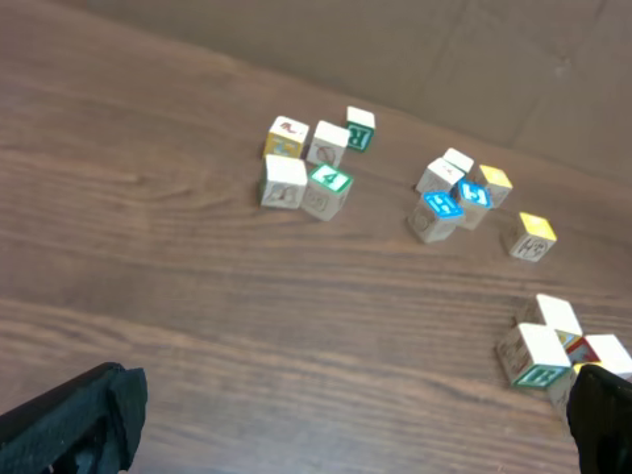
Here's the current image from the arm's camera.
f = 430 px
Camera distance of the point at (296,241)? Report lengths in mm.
About 321 millimeters from the camera.
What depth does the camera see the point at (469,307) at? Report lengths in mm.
322 millimeters.
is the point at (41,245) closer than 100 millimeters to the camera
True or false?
false
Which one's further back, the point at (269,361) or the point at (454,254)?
It would be the point at (454,254).
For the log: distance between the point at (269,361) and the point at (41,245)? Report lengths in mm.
The distance is about 149 millimeters.
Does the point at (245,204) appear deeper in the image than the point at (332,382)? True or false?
true
